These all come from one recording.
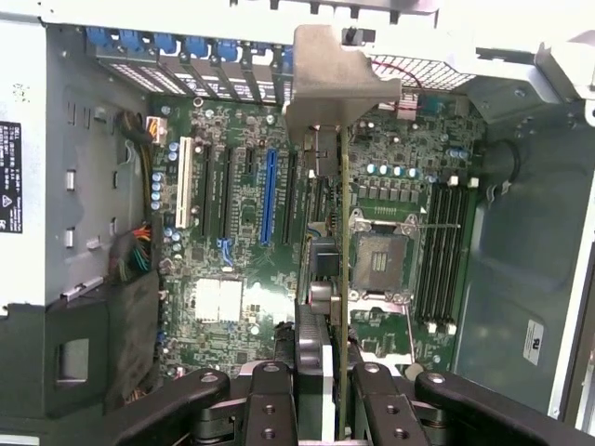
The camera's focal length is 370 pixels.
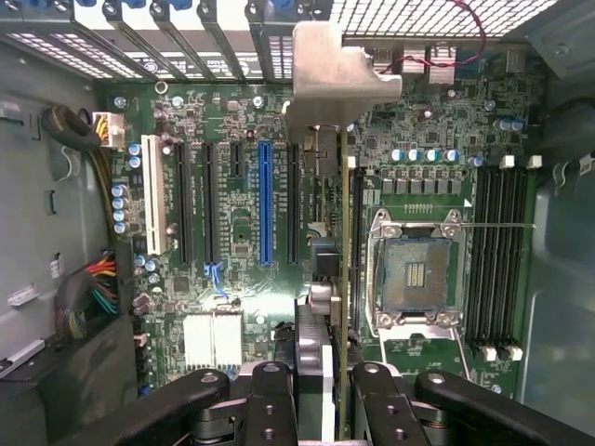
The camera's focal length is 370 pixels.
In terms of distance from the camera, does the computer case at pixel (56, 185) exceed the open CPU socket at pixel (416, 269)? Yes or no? No
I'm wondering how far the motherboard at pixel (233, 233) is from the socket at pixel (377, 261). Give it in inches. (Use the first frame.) Close to 6 inches.
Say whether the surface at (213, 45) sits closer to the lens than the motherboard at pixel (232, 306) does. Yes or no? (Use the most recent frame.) Yes
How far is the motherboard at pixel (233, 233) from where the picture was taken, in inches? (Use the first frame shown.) That's 14 inches.
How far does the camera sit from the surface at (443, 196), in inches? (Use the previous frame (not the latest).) Estimated at 14 inches.
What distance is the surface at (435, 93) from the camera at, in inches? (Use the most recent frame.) It's 10 inches away.
